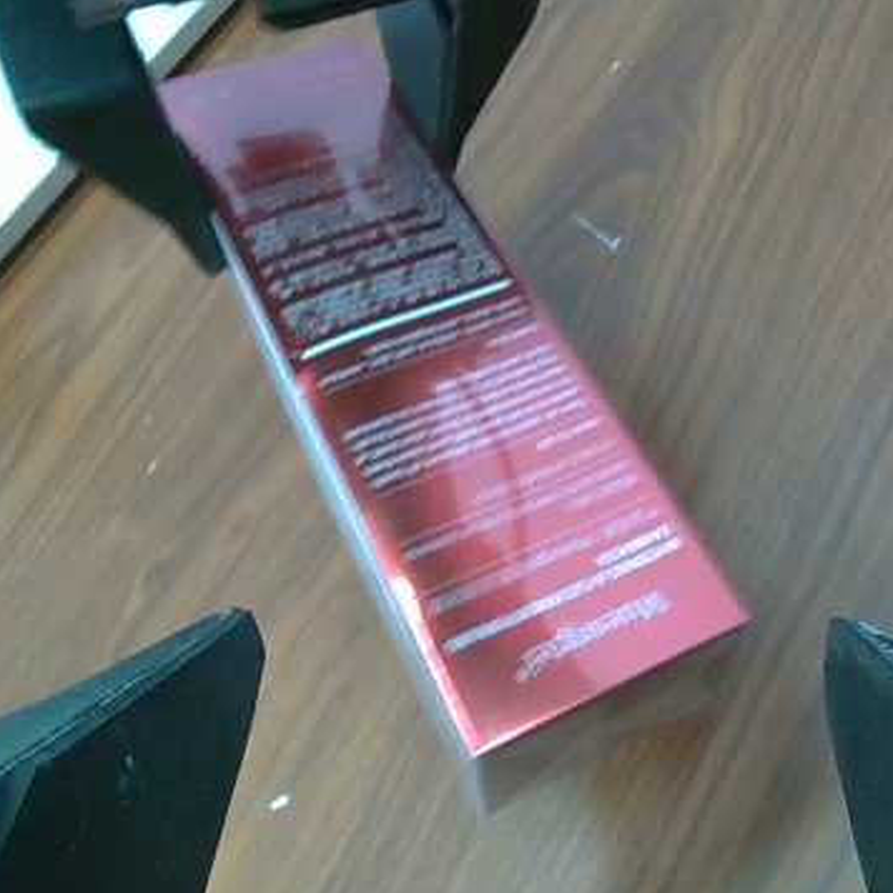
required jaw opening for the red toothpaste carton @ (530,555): 6 centimeters.
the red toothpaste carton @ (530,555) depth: 18 centimeters.
